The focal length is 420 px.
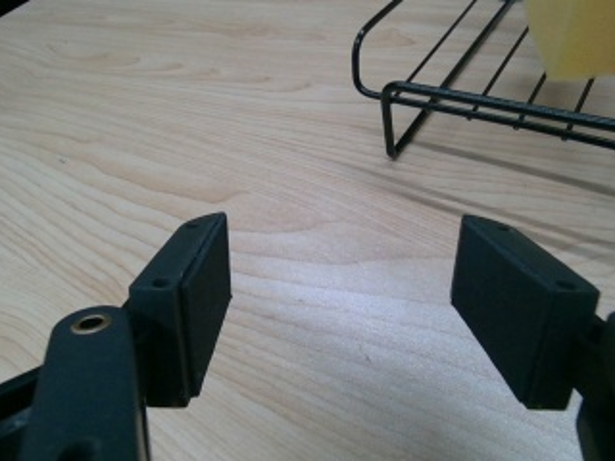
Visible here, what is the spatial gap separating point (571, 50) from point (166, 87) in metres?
0.256

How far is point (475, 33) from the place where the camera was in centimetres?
27.2

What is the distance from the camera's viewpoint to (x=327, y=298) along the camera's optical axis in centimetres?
16.9

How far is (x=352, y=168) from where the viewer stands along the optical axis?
21.3 cm

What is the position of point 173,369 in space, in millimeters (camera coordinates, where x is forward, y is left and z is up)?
(73, 23, -24)

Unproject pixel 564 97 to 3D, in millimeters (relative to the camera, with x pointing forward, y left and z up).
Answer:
(218, -135, 70)

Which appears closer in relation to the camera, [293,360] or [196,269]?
[196,269]

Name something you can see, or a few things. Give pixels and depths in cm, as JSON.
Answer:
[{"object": "rack", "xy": [519, 106], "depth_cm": 14.8}]

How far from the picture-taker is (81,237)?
0.728 ft

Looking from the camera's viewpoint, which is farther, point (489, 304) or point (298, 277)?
point (298, 277)

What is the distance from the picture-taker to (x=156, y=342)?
0.072 meters

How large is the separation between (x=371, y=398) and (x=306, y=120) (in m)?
0.163

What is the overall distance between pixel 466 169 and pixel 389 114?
0.151 ft

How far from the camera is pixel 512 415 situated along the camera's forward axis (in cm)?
12.9

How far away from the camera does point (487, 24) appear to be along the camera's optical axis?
278 millimetres

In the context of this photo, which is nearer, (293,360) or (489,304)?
(489,304)

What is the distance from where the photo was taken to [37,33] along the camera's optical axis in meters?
0.438

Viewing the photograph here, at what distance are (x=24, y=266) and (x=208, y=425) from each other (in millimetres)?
143
